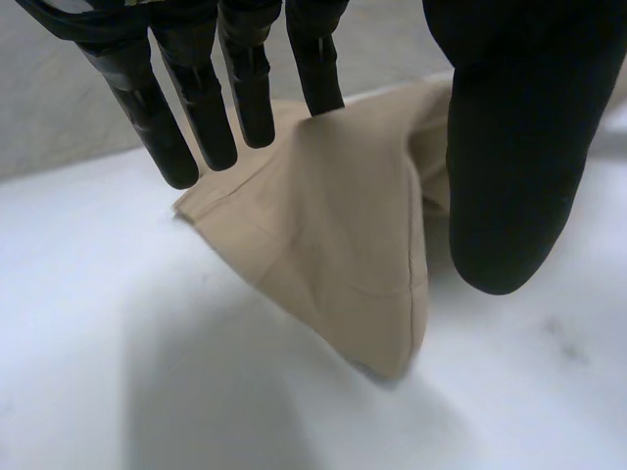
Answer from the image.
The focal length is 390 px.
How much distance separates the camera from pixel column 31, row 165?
61.0 centimeters.
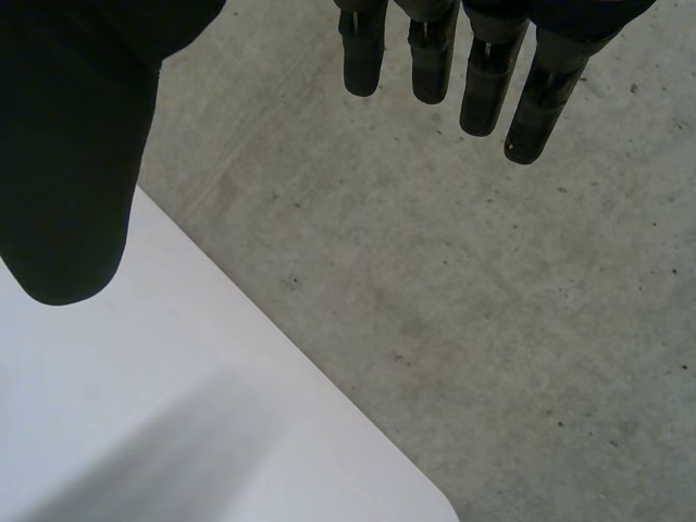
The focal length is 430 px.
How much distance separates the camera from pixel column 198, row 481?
40.2 centimeters.
